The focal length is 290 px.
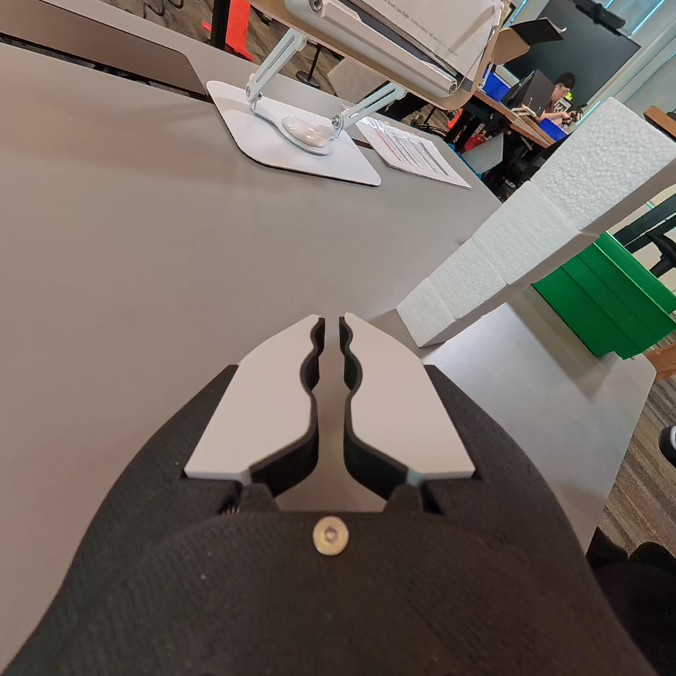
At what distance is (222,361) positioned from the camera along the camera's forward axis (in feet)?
0.608

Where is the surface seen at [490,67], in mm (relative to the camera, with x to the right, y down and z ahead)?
(1154, -2042, 2202)

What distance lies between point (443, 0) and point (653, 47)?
706.9cm

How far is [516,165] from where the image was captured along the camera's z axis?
297.3cm

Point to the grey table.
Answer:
[139,253]

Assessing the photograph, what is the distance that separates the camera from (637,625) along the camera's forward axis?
24.7cm

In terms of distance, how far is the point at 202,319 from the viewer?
19.5cm

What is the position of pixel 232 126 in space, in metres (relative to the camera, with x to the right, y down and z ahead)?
(-0.122, -0.245, 0.336)

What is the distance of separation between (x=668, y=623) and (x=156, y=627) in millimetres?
410

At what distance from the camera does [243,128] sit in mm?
345

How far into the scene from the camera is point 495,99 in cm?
237.4

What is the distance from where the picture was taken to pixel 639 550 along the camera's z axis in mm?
339

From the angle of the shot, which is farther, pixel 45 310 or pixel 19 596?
pixel 45 310

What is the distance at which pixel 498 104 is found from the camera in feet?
7.528

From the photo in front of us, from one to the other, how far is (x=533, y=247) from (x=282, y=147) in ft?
1.039

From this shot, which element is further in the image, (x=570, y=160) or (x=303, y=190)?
(x=303, y=190)

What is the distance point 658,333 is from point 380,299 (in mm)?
423

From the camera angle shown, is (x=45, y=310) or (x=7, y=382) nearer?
(x=7, y=382)
